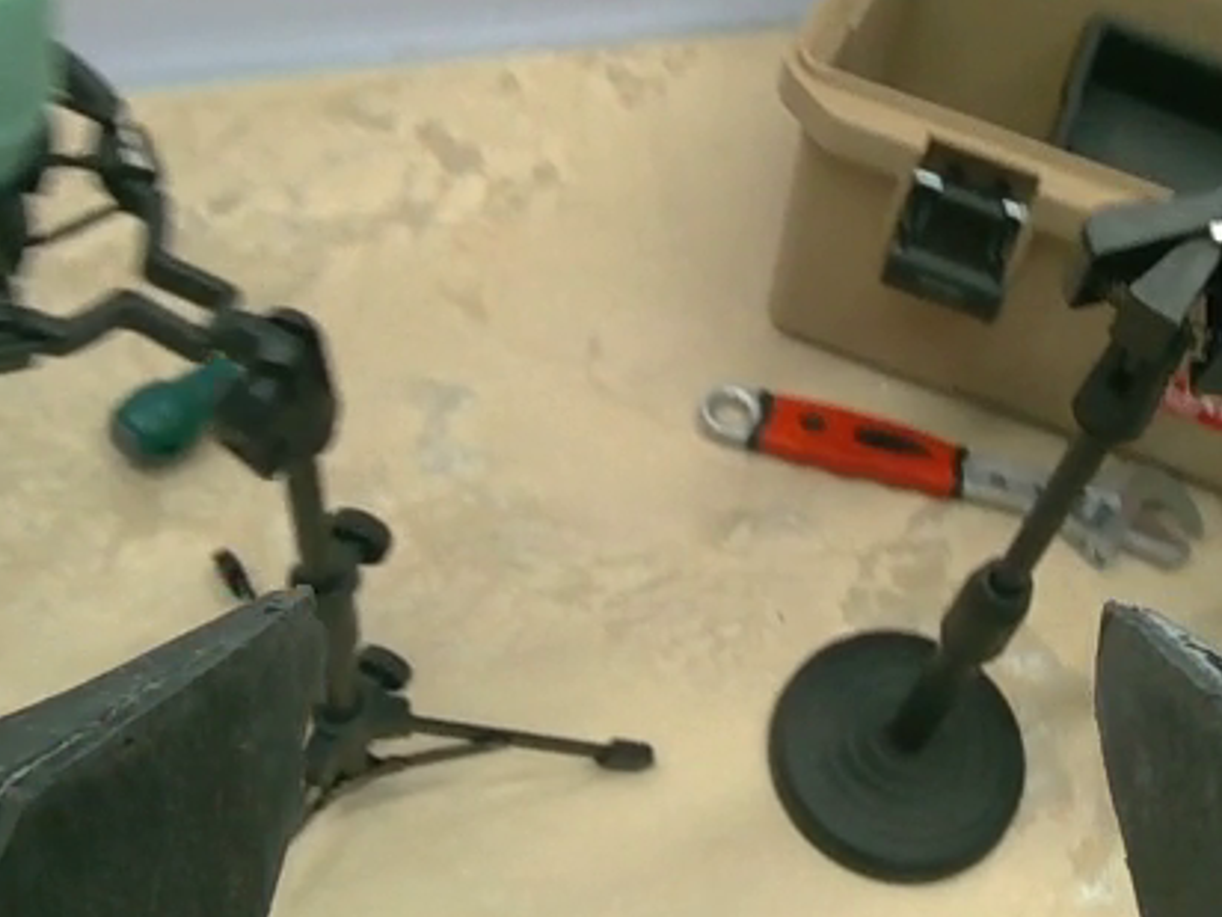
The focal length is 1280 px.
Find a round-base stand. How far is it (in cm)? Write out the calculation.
Position in the image: (903, 814)
Opposite edges: (786, 685), (1008, 833)
Size in pixels = sqrt((1008 - 786)^2 + (833 - 685)^2) = 267 px
Actual size: about 10.9 cm
Depth = focal length * actual size / size in pixels = 1280 * 10.9 / 267 = 52.3 cm
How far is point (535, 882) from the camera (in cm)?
48.4
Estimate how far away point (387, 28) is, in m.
0.76
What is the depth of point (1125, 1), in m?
0.68
